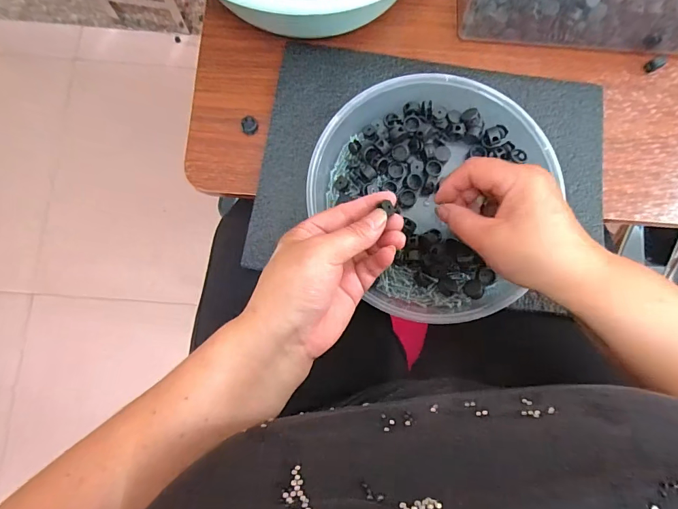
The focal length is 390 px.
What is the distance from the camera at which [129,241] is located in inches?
39.57

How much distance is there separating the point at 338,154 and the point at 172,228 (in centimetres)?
84.0

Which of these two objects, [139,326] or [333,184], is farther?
[139,326]

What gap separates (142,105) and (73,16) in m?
0.495

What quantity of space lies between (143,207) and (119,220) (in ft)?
0.238

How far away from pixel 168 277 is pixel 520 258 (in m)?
1.012

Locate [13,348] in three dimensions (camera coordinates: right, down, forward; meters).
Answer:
(-0.678, 0.197, 0.817)

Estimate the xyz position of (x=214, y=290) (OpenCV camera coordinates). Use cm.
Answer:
(-13.0, 3.8, 41.1)

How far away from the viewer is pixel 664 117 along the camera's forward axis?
430mm

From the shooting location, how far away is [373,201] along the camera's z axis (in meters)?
0.296

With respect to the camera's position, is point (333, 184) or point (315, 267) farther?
point (333, 184)

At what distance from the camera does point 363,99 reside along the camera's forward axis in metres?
0.370

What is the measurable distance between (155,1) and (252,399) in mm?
1434

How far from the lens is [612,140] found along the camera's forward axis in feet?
1.344

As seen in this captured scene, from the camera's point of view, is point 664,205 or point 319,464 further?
point 664,205

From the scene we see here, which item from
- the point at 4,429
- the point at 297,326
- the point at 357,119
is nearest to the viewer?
the point at 297,326

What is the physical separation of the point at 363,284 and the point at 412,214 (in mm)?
120

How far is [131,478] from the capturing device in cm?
21.5

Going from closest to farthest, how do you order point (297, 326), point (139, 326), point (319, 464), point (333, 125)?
point (319, 464), point (297, 326), point (333, 125), point (139, 326)

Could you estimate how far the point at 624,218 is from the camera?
15.89 inches

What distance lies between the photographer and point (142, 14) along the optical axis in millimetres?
1266

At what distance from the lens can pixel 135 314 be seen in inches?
39.70

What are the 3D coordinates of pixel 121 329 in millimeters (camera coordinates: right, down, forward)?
(-546, 189, 982)
